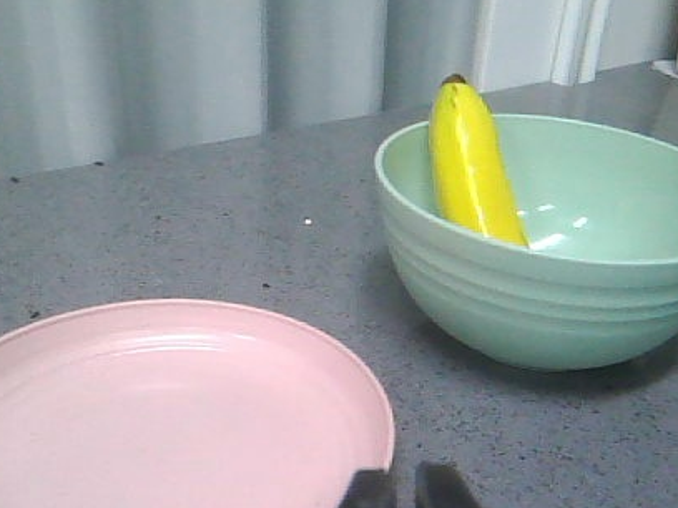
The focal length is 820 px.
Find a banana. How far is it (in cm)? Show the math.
Location: (474, 191)
Edges: (434, 176), (501, 157)
Apparent size = sqrt((501 - 434)**2 + (176 - 157)**2) = 70 px
Real size ~ 3.9 cm
Distance from the camera = focal length * real size / apparent size = 820 * 3.9 / 70 = 45.7 cm
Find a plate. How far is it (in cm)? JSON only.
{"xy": [130, 464], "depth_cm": 35.1}
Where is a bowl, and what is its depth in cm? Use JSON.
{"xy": [640, 224], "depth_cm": 49.3}
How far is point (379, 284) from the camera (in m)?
0.51
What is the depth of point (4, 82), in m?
0.59
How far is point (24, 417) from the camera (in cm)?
36.7
